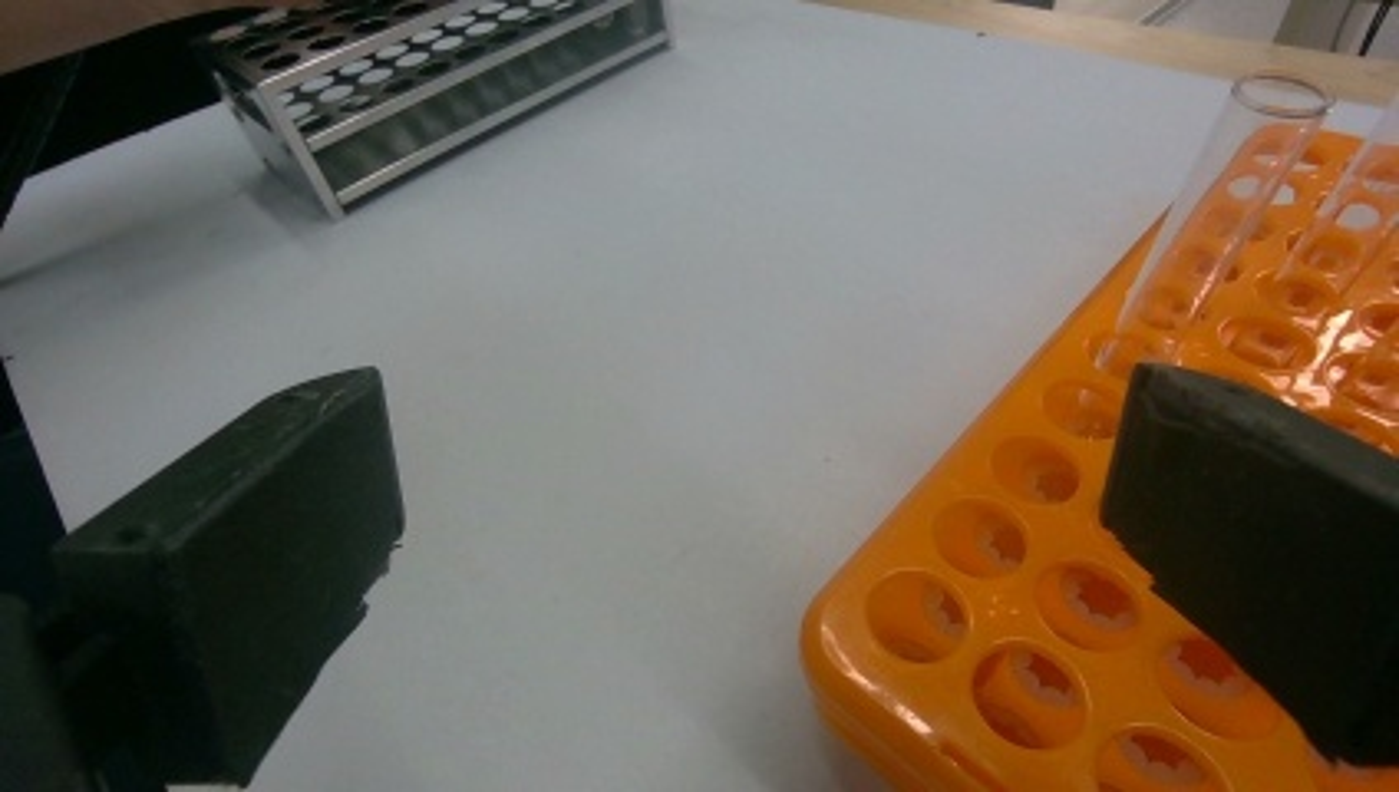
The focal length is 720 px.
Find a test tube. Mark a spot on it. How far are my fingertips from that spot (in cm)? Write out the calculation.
Where the fingertips would meet: at (755, 437), depth ≈ 11.2 cm
Test tube: at (1268, 120), depth ≈ 12.1 cm
Forward = object depth - fingertip depth = 12.1 - 11.2 = 0.9 cm
Right of the fingertips ≈ 8.8 cm
Down from the fingertips ≈ -5.3 cm
Total distance = √(forward² + right² + down²) = √(0.9² + 8.8² + (-5.3)²) = 10.3 cm
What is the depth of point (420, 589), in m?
0.213
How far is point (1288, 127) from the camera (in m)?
0.121
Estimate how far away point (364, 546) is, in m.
0.078
